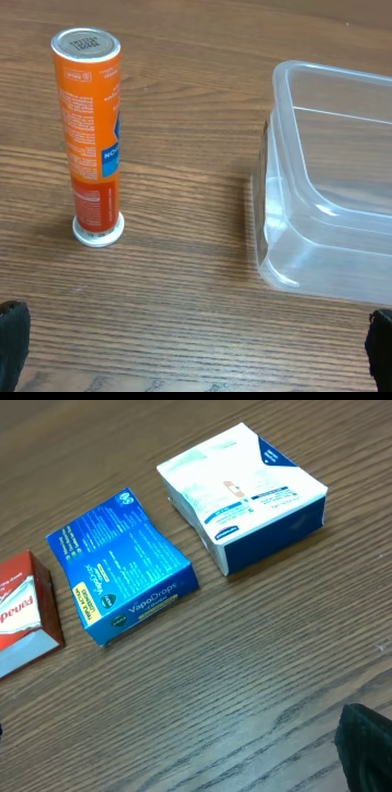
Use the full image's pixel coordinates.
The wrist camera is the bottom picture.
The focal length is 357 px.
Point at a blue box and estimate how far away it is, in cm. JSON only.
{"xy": [124, 565], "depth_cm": 24.5}
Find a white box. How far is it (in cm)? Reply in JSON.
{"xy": [243, 494], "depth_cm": 23.7}
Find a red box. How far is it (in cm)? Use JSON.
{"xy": [3, 618], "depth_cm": 25.5}
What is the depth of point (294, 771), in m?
0.17
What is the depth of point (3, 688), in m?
0.26
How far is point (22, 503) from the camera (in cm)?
39.9
